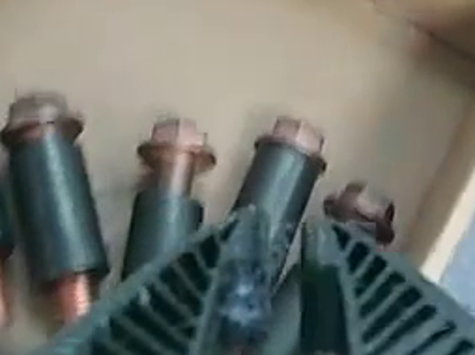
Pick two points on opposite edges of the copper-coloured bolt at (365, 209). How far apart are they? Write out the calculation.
True size ≈ 1.7 cm
Endpoints: (335, 193), (393, 225)
Apparent size = √((393 - 335)² + (225 - 193)²) = 66 px
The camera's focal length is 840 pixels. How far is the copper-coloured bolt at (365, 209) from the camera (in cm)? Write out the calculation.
Depth = focal length × true size / apparent size = 840 × 1.7 / 66 = 21.6 cm
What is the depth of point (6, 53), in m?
0.235
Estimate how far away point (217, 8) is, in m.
0.259
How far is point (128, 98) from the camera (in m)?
0.237
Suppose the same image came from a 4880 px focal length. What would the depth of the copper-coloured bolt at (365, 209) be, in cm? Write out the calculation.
Depth = focal length × true size / apparent size = 4880 × 1.7 / 66 = 125.7 cm
